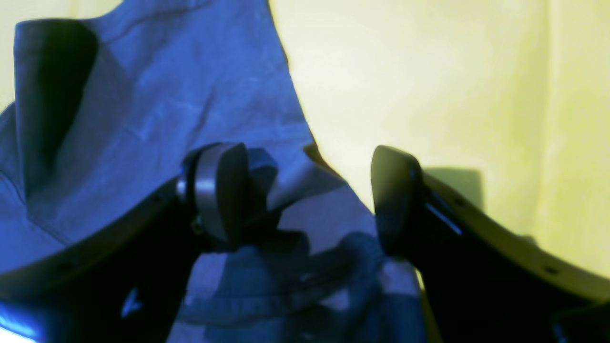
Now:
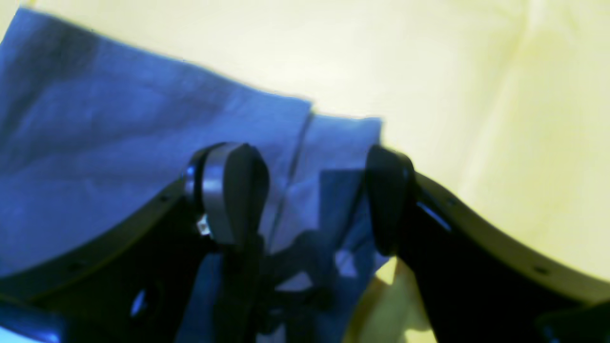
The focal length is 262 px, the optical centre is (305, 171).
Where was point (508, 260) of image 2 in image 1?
on the gripper
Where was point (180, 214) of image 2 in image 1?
on the gripper
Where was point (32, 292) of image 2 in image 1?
on the gripper
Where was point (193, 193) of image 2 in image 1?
on the gripper
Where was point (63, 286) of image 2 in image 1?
on the gripper
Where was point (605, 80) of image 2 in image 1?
out of view
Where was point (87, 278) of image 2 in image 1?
on the gripper
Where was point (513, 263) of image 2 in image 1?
on the gripper
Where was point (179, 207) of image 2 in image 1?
on the gripper
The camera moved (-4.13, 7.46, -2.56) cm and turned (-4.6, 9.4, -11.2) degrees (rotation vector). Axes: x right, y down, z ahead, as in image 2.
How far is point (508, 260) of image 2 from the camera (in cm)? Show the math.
Same point in image 1: it moves with the camera, so can't triangulate
Depth: about 5.4 cm
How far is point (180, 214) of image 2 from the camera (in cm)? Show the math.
Same point in image 1: it moves with the camera, so can't triangulate
Depth: about 7.9 cm
